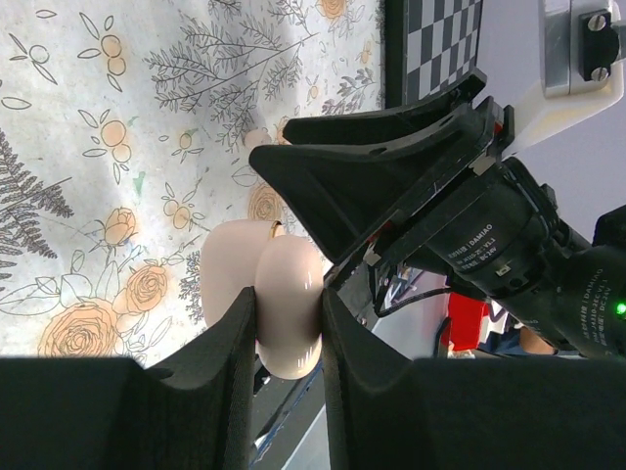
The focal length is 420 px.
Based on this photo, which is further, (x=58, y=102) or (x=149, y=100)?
(x=149, y=100)

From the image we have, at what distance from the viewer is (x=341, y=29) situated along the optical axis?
13.25 inches

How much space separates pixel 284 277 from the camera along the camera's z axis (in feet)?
0.427

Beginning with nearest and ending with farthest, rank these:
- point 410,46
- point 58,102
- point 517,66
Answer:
point 58,102
point 410,46
point 517,66

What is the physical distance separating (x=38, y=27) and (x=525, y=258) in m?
0.236

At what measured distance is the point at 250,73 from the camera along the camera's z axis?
257 millimetres

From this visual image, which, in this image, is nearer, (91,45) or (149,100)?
(91,45)

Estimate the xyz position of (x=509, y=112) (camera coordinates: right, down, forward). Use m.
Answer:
(0.096, -0.060, 0.208)

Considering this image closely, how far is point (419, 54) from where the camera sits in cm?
43.2

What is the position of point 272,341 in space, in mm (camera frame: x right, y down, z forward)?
(-13, 34, 134)

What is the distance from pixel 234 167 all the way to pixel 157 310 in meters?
0.097

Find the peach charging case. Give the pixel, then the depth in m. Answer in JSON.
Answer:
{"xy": [290, 279], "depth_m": 0.130}

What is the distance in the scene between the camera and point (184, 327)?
0.833ft

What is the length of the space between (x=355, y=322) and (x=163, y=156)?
15.2cm

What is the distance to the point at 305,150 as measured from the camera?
225 millimetres

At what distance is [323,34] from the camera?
315 millimetres

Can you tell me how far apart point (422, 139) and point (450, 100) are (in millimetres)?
52

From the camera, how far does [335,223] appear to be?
0.237m
